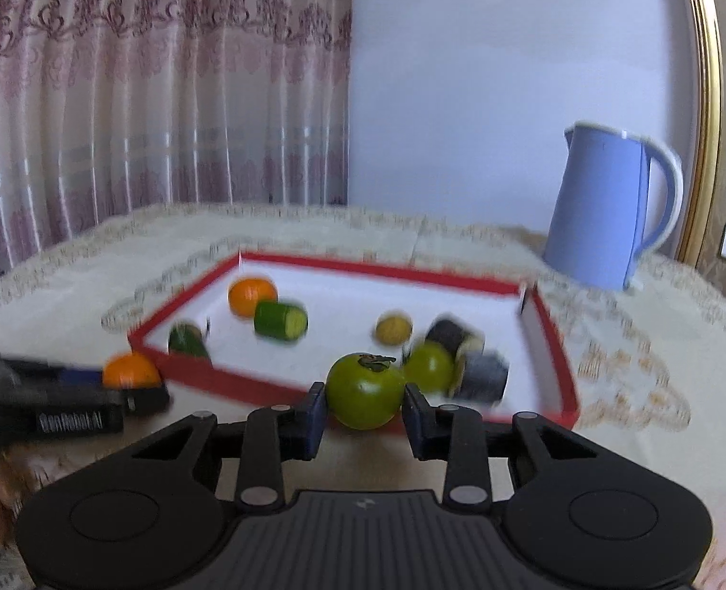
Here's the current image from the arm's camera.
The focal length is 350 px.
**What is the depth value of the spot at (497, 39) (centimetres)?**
It's about 85.2 centimetres away.

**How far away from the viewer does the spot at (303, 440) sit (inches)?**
Looks like 3.5 inches.

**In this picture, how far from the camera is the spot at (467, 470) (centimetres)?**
Estimated at 6.3 centimetres.

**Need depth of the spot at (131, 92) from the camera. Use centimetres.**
Looks like 71.8 centimetres.

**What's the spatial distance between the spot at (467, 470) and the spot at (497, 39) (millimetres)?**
Close to 1221 millimetres.

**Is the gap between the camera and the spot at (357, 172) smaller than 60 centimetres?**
no

